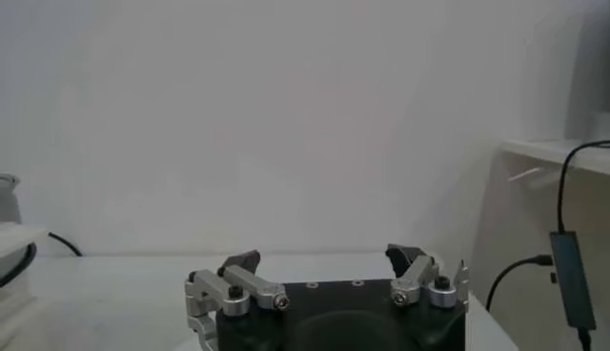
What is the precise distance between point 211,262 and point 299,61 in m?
0.410

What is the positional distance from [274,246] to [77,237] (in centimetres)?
40.3

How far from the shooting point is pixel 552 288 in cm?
51.6

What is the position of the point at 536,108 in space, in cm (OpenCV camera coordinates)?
(42.5, -13.6, 57.8)

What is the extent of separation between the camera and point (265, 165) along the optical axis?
602 mm

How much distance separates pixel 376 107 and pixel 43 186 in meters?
0.659

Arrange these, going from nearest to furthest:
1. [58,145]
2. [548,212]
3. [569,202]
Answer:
1. [569,202]
2. [548,212]
3. [58,145]

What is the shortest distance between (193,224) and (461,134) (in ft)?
1.812

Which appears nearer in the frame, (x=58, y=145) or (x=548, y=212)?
(x=548, y=212)

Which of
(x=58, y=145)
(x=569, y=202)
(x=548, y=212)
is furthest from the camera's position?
(x=58, y=145)

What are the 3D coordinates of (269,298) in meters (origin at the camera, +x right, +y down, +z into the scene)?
(-0.018, 0.054, 0.145)

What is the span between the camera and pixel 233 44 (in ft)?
1.794

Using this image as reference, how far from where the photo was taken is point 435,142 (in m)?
0.592

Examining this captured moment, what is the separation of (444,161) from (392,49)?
0.232 m

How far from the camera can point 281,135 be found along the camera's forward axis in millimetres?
588

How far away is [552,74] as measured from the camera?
1.851 ft

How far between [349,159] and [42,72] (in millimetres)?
576

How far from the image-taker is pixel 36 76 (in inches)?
21.90

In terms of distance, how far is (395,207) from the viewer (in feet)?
2.046

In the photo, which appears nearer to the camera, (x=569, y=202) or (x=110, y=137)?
(x=569, y=202)

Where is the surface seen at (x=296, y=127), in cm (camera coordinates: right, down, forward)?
(-2.0, -10.0, 58.4)

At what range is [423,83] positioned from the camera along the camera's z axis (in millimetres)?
566

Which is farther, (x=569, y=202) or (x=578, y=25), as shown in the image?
(x=578, y=25)
